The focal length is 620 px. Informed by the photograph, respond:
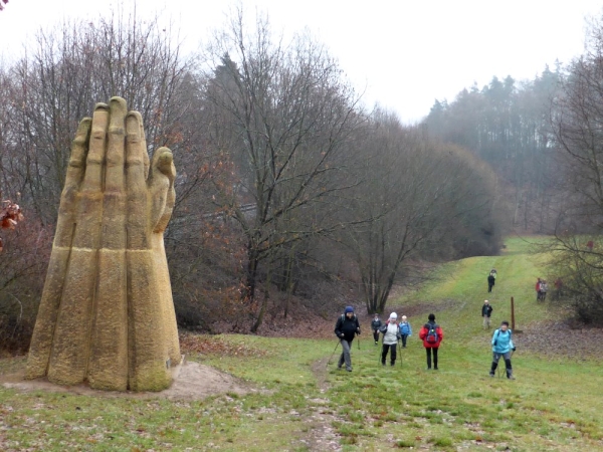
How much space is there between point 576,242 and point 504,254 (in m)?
41.3

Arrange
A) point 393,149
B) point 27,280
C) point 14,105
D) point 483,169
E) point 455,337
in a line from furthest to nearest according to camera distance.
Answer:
point 483,169 → point 393,149 → point 455,337 → point 14,105 → point 27,280

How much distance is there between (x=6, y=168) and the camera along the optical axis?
2880 cm

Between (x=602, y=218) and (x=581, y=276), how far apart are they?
395cm

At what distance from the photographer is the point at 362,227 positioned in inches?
1538

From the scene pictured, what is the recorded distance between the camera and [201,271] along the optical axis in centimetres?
2894

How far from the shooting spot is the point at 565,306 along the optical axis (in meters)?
34.8

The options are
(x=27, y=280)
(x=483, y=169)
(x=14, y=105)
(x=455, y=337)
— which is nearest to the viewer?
(x=27, y=280)

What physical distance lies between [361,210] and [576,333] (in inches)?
558

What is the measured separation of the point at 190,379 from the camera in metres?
13.5

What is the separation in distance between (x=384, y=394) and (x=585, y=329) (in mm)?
20097

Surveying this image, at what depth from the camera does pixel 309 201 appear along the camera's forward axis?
3341 centimetres

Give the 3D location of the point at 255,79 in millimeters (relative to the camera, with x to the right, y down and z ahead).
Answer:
(-2527, -8082, 34000)

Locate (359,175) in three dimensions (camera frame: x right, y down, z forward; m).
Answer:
(3.59, -3.15, 38.22)

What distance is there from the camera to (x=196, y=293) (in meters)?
26.4

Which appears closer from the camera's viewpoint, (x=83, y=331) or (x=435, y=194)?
(x=83, y=331)

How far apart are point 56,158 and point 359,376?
46.5 ft

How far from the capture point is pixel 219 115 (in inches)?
1407

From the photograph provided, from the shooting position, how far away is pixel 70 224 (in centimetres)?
1288

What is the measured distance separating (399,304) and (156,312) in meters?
34.5

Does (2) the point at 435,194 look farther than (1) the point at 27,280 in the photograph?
Yes

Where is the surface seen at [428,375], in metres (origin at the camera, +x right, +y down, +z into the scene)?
(3.77, 4.42, 18.23)

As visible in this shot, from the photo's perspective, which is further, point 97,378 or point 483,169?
point 483,169
